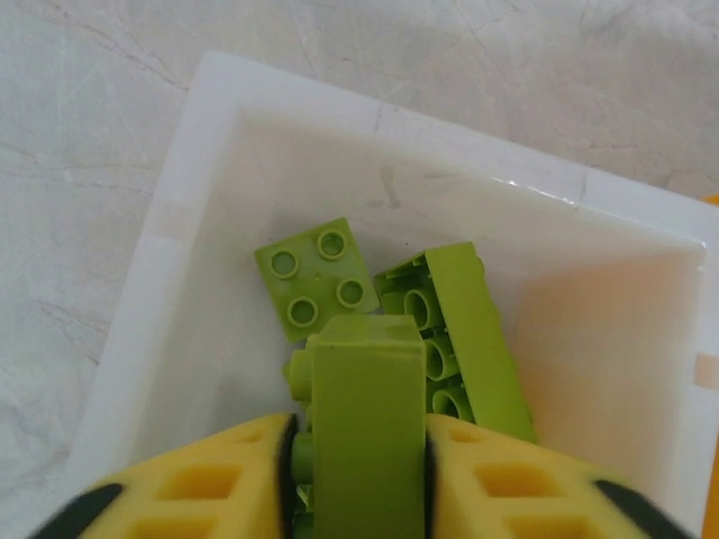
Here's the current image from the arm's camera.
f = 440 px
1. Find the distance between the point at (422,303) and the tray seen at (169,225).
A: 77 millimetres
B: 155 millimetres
A: 77 millimetres
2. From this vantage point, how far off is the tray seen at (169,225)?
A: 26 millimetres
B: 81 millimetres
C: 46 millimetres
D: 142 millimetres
B: 81 millimetres
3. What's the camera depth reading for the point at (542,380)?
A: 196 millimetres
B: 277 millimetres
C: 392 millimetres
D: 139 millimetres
D: 139 millimetres
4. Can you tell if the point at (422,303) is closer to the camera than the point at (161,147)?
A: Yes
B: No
A: Yes
